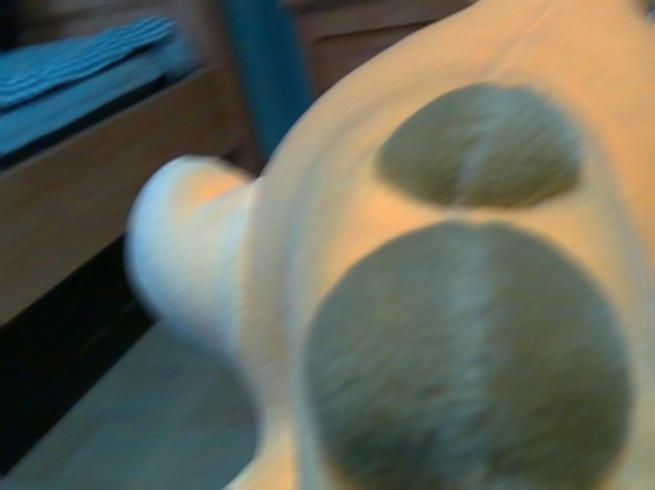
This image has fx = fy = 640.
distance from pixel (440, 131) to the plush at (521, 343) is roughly 2.4 cm
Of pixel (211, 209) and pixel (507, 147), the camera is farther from pixel (211, 209).
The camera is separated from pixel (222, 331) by 14.0 cm.
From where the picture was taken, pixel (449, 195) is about 6.7 cm away.
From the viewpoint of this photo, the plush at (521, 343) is 6.2 cm away.
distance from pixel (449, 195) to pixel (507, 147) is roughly 0.8 cm
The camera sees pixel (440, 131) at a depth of 6.8 cm.
